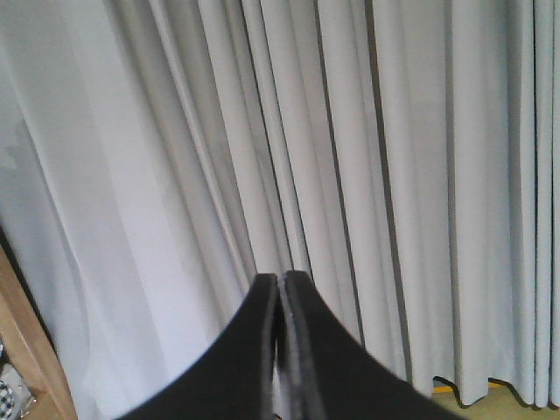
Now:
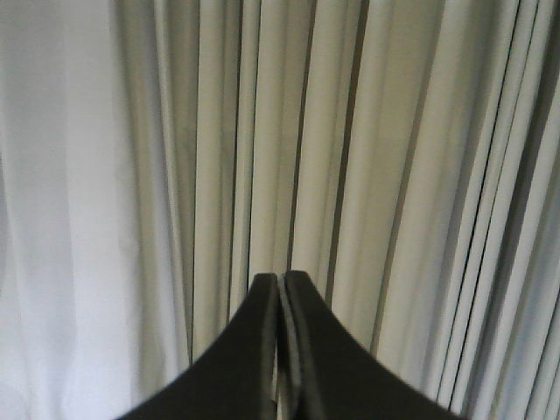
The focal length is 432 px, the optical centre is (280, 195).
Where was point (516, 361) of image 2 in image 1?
out of view
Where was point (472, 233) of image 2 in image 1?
[534, 178]
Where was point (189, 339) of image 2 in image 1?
hidden
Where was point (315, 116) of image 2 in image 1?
[341, 98]
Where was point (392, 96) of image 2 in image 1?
[416, 57]
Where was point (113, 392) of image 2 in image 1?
hidden
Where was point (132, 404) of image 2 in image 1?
hidden
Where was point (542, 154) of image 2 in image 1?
out of view
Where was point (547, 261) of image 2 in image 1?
out of view
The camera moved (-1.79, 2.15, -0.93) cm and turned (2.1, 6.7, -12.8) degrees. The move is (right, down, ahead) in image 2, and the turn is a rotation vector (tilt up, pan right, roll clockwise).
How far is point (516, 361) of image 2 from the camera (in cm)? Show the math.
In image 1: out of view, so can't triangulate
Estimated depth ≈ 112.6 cm
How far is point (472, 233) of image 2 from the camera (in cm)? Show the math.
In image 1: (534, 178)
Lens distortion: small
Corrected for the turn = (534, 178) rotated by (-2.1, -6.7, 12.8) degrees = (467, 242)
Disparity in y = 242 - 233 = 9 px, too small to triangulate
Estimated depth ≈ 102.2 cm
